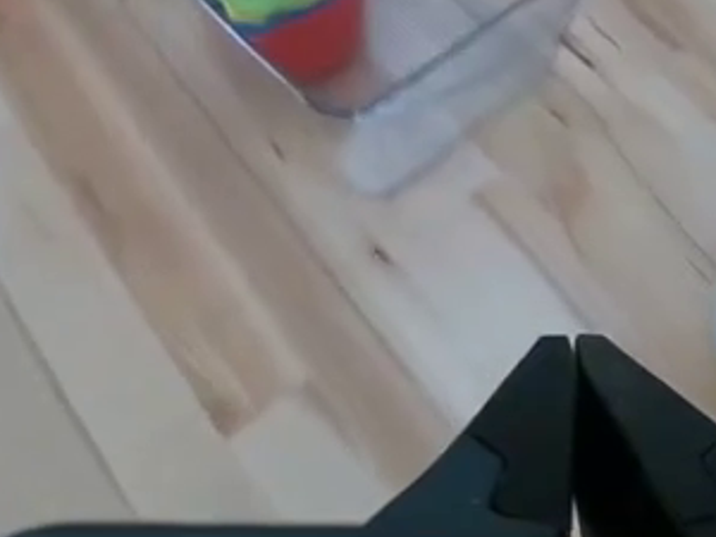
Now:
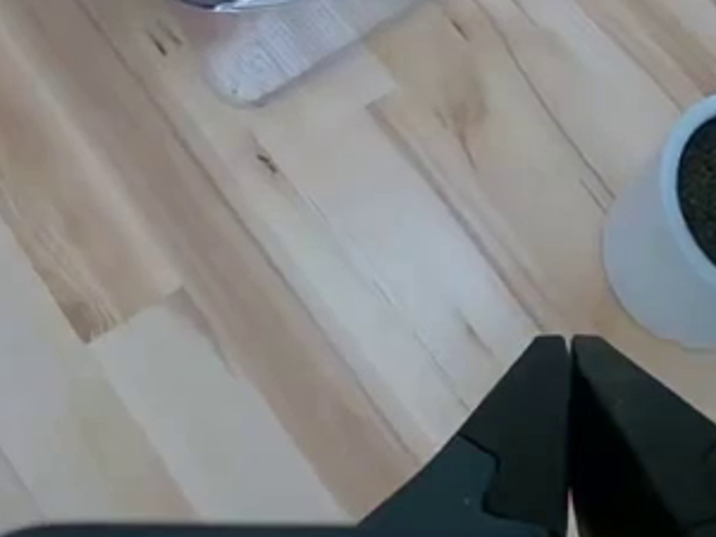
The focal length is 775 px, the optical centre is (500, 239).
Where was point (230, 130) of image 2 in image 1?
[347, 225]
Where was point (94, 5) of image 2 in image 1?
[222, 120]
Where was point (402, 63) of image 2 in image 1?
[504, 152]
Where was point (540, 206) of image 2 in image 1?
[647, 284]
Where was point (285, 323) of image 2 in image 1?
[406, 410]
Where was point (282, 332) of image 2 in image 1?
[404, 419]
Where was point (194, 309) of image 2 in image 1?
[321, 399]
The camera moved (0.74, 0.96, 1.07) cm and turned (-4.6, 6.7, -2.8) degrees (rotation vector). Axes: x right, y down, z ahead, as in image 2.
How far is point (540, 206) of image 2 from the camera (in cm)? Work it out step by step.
Same point in image 1: (647, 284)
Lens distortion: small
Corrected for the turn = (647, 284) rotated by (4.6, -6.7, 2.8) degrees = (554, 226)
Disparity in y = 226 - 206 = 20 px
Pixels from centre = 226 - 239 = -13 px
Depth = (focal length · move down - pixels from centre · move ahead) / disparity = (775 · 0.96 - (-13) · 1.07) / 20 = (744 - (-13.91)) / 20 = 757.91 / 20 = 37.9 cm
